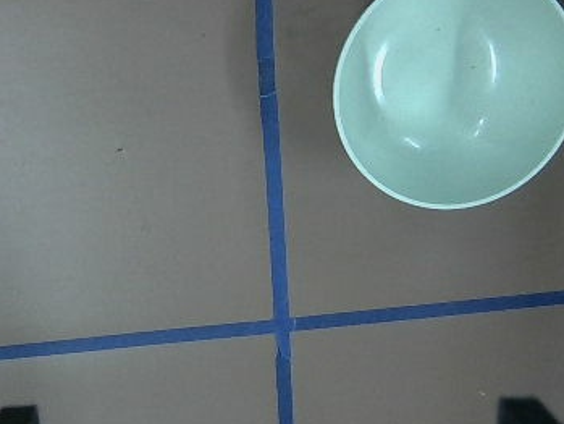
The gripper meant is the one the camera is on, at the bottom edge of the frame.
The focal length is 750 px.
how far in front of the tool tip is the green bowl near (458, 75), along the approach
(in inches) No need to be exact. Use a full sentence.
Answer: The green bowl near (458, 75) lies ahead of the gripper tips, along the gripper axis, by 12in.
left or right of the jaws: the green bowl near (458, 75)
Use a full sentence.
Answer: To reach the green bowl near (458, 75), the hand has to go right.
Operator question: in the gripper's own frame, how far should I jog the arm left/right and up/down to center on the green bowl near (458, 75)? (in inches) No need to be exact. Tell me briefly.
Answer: Shift 5in to the right and 3in up.
